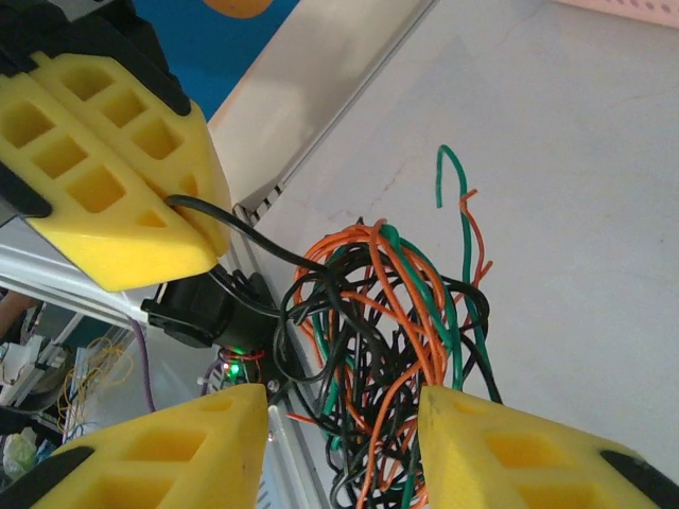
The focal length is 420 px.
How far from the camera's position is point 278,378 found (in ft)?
1.515

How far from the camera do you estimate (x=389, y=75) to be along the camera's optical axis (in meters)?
0.602

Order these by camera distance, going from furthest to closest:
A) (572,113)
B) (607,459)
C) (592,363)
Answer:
(572,113) > (592,363) > (607,459)

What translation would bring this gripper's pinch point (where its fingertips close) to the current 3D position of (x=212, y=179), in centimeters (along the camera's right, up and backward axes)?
(-3.4, 5.3, -1.6)

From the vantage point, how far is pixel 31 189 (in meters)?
0.095

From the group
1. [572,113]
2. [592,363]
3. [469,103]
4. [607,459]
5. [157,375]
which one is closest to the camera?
[607,459]

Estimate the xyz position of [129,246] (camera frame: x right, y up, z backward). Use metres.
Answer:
(-0.050, 0.002, -0.100)

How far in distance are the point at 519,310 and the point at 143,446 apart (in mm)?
301

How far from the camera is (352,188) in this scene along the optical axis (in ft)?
1.765

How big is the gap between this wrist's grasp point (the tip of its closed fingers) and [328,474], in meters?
0.318

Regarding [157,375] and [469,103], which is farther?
[157,375]

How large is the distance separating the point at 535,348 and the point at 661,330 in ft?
0.245

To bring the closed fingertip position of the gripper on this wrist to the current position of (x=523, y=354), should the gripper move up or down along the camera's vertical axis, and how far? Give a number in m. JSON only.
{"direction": "down", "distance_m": 0.039}

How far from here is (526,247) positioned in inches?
13.18

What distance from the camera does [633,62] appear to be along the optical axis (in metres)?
0.344

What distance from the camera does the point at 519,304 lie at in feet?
1.042

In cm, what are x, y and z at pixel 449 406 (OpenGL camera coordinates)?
(2.1, -2.9, -7.8)

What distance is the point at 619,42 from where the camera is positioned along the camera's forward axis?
1.186ft

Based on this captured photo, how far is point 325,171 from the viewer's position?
604mm

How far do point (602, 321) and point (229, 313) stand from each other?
0.348 meters

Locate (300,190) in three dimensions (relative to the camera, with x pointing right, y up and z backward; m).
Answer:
(-0.055, 0.097, -0.629)

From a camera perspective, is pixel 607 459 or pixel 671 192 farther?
pixel 671 192

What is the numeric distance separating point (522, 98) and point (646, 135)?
0.424 feet

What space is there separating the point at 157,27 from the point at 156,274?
0.602 metres

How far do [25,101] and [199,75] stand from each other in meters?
0.592

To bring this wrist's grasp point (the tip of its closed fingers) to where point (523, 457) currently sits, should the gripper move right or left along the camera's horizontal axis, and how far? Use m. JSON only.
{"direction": "right", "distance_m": 0.031}

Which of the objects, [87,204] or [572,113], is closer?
[87,204]
